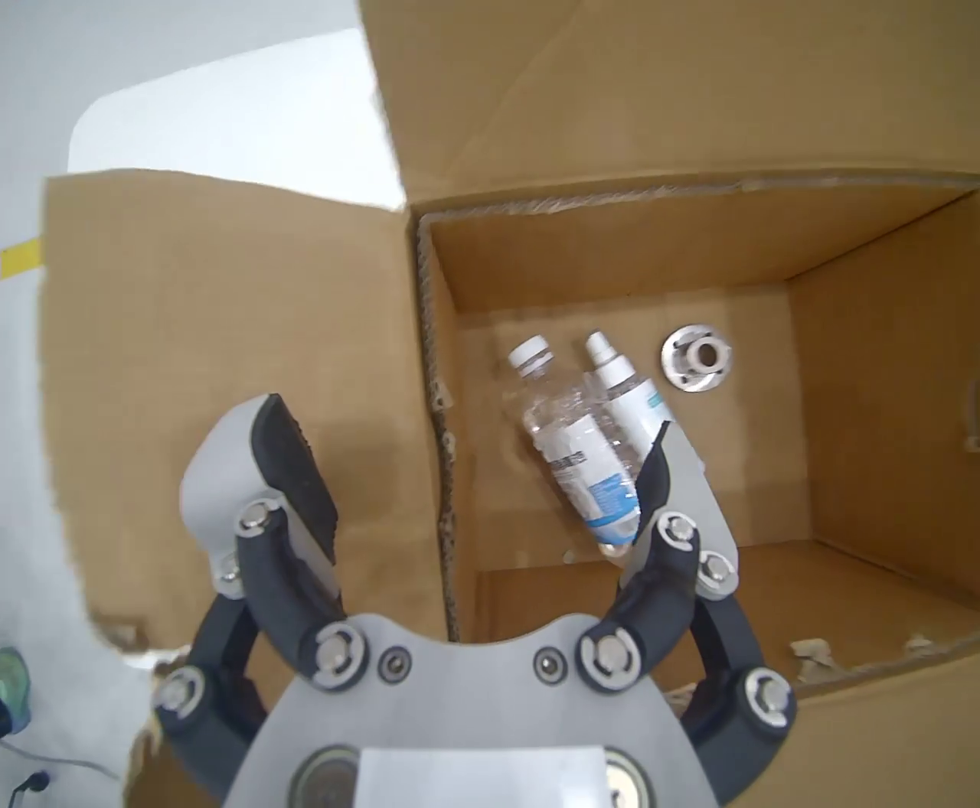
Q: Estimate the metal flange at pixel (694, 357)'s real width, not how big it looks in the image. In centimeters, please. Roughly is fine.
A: 6 cm.
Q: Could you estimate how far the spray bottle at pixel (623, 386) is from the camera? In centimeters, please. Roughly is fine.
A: 28 cm.
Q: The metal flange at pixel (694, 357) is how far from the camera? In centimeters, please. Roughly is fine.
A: 29 cm.
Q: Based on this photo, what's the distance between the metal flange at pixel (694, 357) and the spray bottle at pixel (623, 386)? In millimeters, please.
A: 70 mm.
